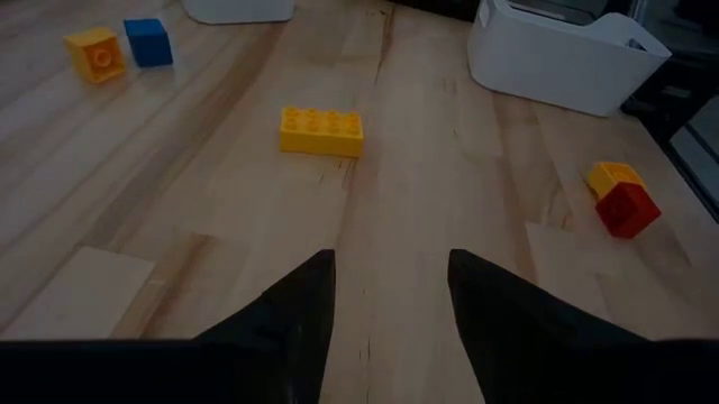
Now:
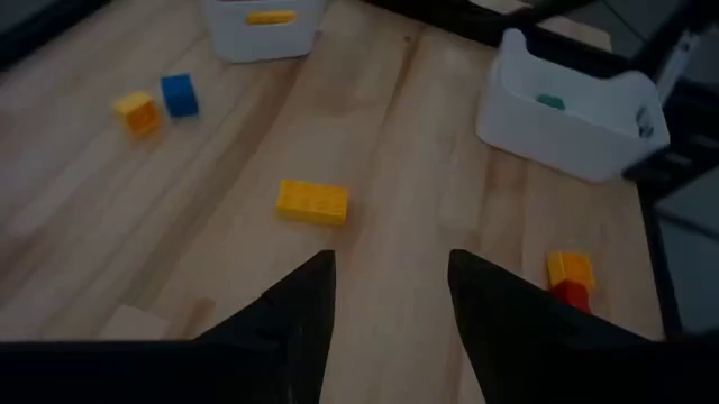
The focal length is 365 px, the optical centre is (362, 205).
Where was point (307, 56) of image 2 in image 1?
[287, 22]
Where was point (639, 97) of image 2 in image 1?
[625, 33]
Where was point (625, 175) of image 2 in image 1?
[625, 111]
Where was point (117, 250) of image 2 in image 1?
[75, 189]
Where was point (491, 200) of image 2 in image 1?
[508, 132]
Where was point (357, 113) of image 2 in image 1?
[349, 65]
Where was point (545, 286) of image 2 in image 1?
[592, 203]
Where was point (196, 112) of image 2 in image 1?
[169, 62]
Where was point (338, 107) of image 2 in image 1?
[328, 60]
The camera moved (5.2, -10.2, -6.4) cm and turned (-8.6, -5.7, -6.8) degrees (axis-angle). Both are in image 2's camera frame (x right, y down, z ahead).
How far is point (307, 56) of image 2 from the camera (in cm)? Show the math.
Match in image 1: (287, 22)
Lens distortion: small
With the camera's turn undone = (287, 22) rotated by (8.6, 5.7, 6.8) degrees = (346, -56)
Shift in y = -56 - 56 = -112 px
Pixels from centre = -56 - 205 = -261 px
Depth = (focal length × move down - pixels from centre × move ahead) / shift = (365 × (-10.2) - (-261) × (-6.4)) / (-112) = (-3723 - 1670.4) / (-112) = -5393.4 / (-112) = 48.2 cm
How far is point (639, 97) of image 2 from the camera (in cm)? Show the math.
Match in image 1: (625, 33)
Lens distortion: small
With the camera's turn undone = (625, 33) rotated by (8.6, 5.7, 6.8) degrees = (738, -17)
Shift in y = -17 - 97 = -114 px
Pixels from centre = -17 - 205 = -222 px
Depth = (focal length × move down - pixels from centre × move ahead) / shift = (365 × (-10.2) - (-222) × (-6.4)) / (-114) = (-3723 - 1420.8) / (-114) = -5143.8 / (-114) = 45.1 cm
